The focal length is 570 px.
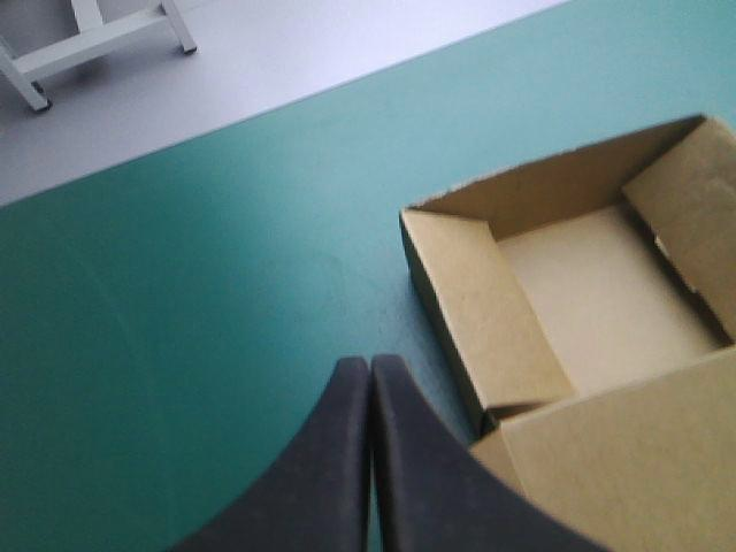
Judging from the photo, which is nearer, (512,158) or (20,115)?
(512,158)

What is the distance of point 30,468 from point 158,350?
0.144m

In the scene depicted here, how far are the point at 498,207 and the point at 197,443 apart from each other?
0.342 meters

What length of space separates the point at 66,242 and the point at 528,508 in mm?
681

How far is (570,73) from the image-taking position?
27.04 inches

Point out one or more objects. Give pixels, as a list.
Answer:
- point [370,370]

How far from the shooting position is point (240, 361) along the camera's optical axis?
0.539m

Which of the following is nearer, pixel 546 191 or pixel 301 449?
pixel 301 449

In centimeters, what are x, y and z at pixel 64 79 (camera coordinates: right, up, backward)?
(-110.7, 62.4, -213.2)

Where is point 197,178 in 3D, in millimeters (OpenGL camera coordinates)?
(-197, 82, -674)

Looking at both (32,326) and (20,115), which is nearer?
(32,326)

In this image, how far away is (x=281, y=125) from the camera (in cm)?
70.4

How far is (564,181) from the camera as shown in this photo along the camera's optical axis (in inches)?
20.36

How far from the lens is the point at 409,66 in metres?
0.732

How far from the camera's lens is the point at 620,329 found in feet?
1.653

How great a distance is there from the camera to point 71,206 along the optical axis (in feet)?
2.216

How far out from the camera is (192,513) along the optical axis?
18.58 inches

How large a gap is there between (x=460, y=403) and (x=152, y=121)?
5.719 ft
